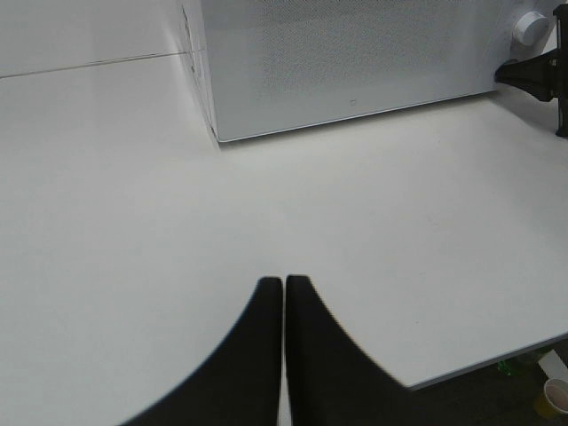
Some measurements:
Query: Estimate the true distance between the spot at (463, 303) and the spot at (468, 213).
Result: The segment joining the spot at (463, 303) and the spot at (468, 213) has a length of 10.9 cm.
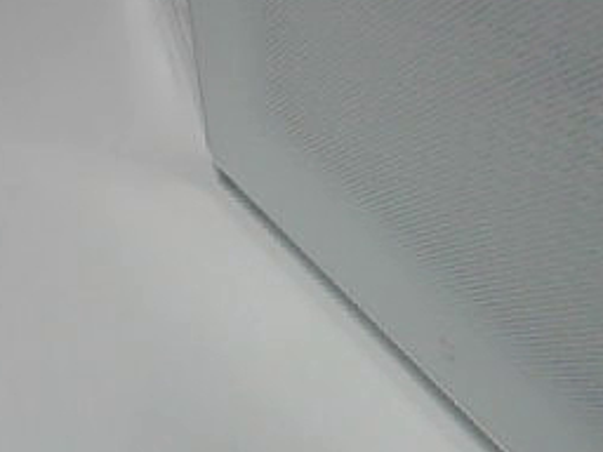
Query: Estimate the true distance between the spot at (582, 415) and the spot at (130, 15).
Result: The segment joining the spot at (582, 415) and the spot at (130, 15) has a length of 37.9 cm.
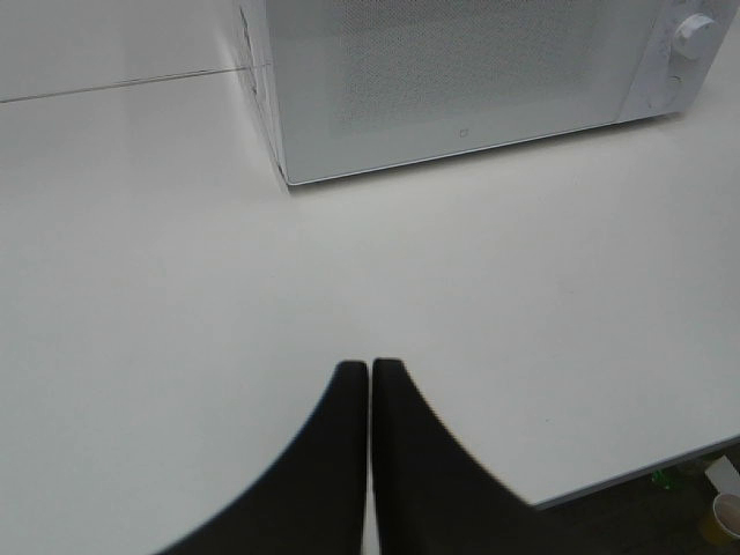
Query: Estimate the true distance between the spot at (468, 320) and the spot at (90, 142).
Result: The segment joining the spot at (468, 320) and the spot at (90, 142) has a length of 41.6 cm.
